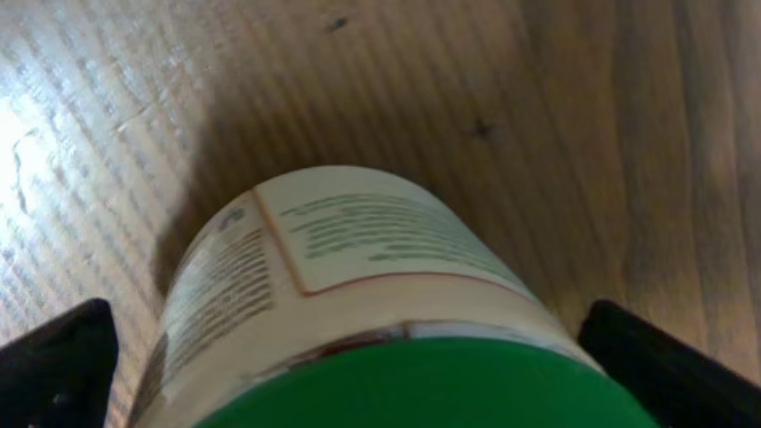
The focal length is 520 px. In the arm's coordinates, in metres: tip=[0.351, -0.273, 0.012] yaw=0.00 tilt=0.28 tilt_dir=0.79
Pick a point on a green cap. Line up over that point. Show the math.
Green cap: pixel (433, 385)
Going straight down, the gripper lands at: (322, 269)
Offset right in the image ≈ 0.002 m
Offset up in the image ≈ 0.020 m (measured parallel to the ground, though from here the point appears below the landing spot)
Image right, in the arm's axes = (cos(yaw), sin(yaw)) = (cos(0.00), sin(0.00)) = (1.000, 0.000)
Image up, in the arm's axes = (-sin(yaw), cos(yaw)) = (0.000, 1.000)
Move = offset right × image right + offset up × image up = 0.002 × (1.000, 0.000) + 0.020 × (0.000, 1.000) = (0.002, 0.020) m
New position = tip + move = (0.351, -0.273) + (0.002, 0.020) = (0.353, -0.253) m
Length of the move = √(0.002² + 0.020²) = 0.02010 m
Lined up before the move (within 0.02 m)? 0.02010 ≥ 0.02, so no
